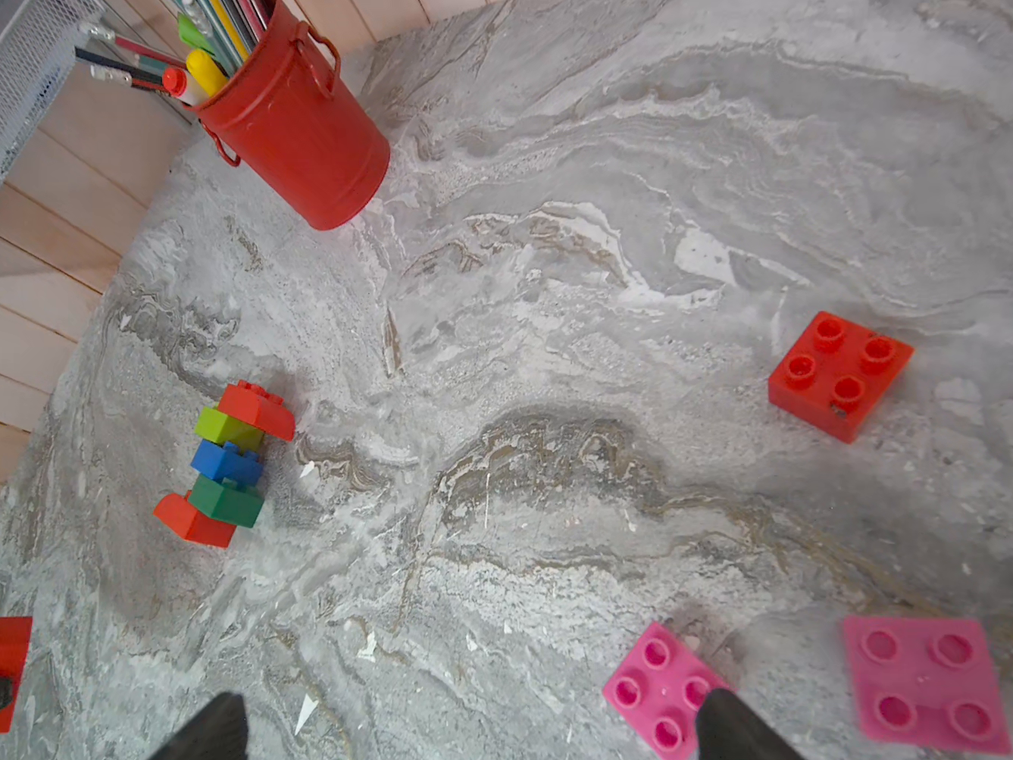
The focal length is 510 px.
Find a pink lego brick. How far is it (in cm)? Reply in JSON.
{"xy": [926, 686], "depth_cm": 14.5}
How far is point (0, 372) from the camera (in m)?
0.588
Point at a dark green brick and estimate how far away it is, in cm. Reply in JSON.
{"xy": [234, 505], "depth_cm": 32.9}
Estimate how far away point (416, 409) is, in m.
0.306
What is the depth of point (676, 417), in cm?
22.6
